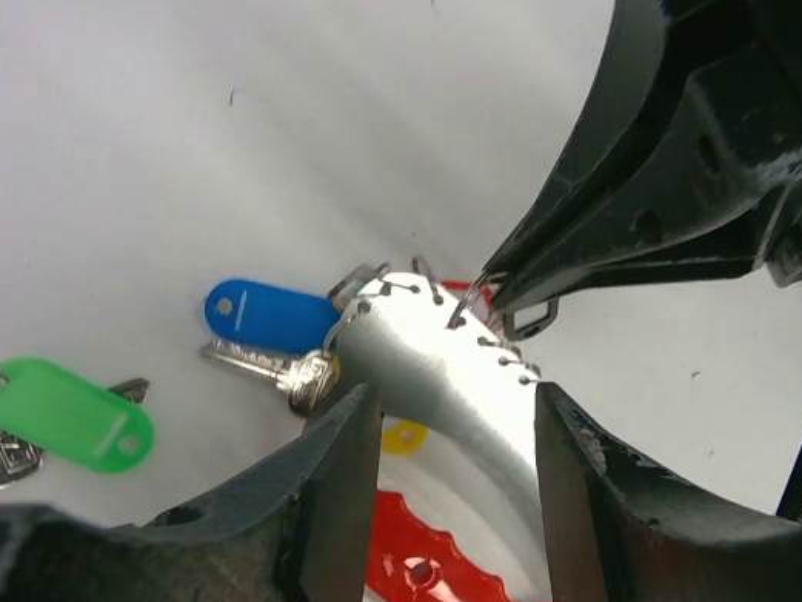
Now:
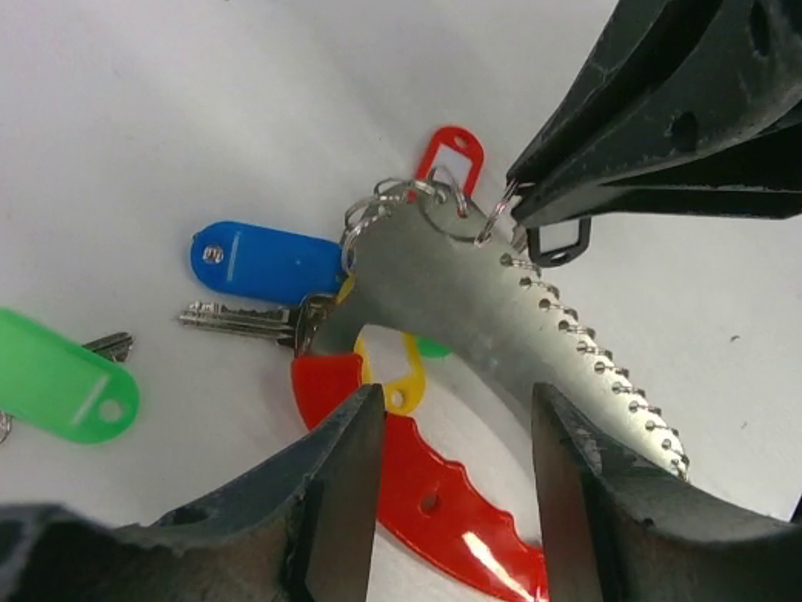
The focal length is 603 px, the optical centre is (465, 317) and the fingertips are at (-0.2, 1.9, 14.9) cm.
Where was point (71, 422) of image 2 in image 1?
[94, 454]
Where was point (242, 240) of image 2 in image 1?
[249, 296]
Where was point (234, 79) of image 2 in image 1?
[239, 167]
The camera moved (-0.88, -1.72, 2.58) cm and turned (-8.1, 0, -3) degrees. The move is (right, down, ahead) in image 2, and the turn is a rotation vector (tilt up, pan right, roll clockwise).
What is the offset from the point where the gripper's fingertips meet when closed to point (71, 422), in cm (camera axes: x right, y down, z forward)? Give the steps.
Same point in image 1: (94, 454)
Lens distortion: small
Corrected for the turn = (94, 454) rotated by (8.1, 0, 3) degrees = (97, 348)
Shift in y = 348 - 422 = -74 px
Pixels from centre = 348 - 317 = 31 px
Depth = (focal length · move down - pixels from centre · move ahead) / shift = (603 · (-1.72) - 31 · 2.58) / (-74) = (-1037.16 - 79.98) / (-74) = -1117.14 / (-74) = 15.1 cm
Right of the camera ≈ -10.0 cm
Down from the camera ≈ 2.7 cm
Offset = (right, down, depth) - fingertips = (-10.0, 2.7, 15.1) - (-0.2, 1.9, 14.9) = (-9.8, 0.8, 0.2) cm
If I closed now, would that point be between the fingertips? no
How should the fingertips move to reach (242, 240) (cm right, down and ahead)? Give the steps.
Same point in image 1: (249, 296)
Lens distortion: small
Corrected for the turn = (249, 296) rotated by (8.1, 0, 3) degrees = (249, 198)
Shift in y = 198 - 240 = -42 px
Pixels from centre = 198 - 317 = -119 px
Depth = (focal length · move down - pixels from centre · move ahead) / shift = (603 · (-1.72) - (-119) · 2.58) / (-42) = (-1037.16 - (-307.02)) / (-42) = -730.14 / (-42) = 17.4 cm
Right of the camera = (x - centre x) · depth / focal length = (242 - 465) · 17.4 / 603 = -6.4 cm
Down from the camera = (y - centre y) · depth / focal length = (240 - 317) · 17.4 / 603 = -2.2 cm
Offset = (right, down, depth) - fingertips = (-6.4, -2.2, 17.4) - (-0.2, 1.9, 14.9) = (-6.2, -4.1, 2.5) cm
If I closed now, would that point be between the fingertips? no
